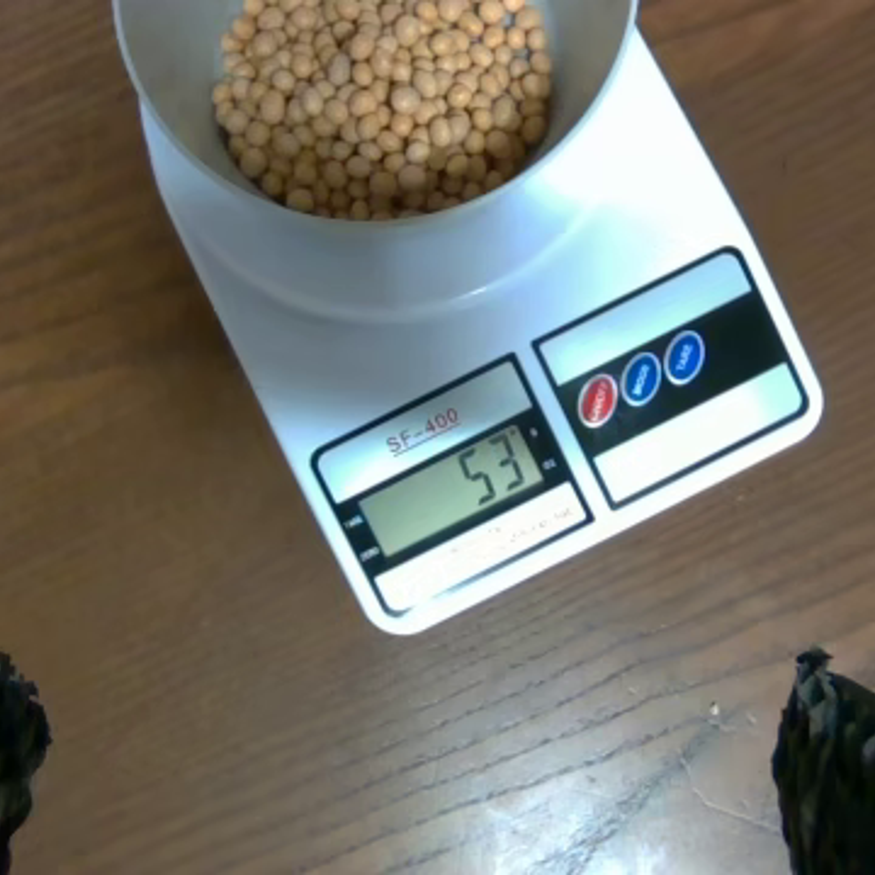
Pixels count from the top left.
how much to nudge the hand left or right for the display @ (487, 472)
0.021 meters right

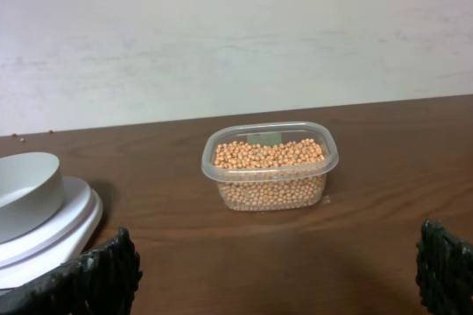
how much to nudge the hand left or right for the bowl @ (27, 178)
0.299 meters left

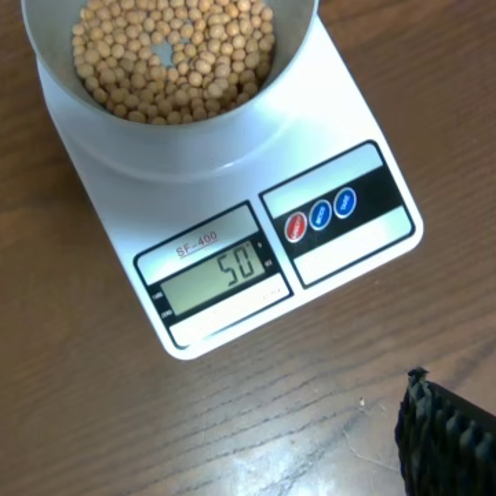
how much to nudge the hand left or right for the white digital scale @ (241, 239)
0.026 meters right

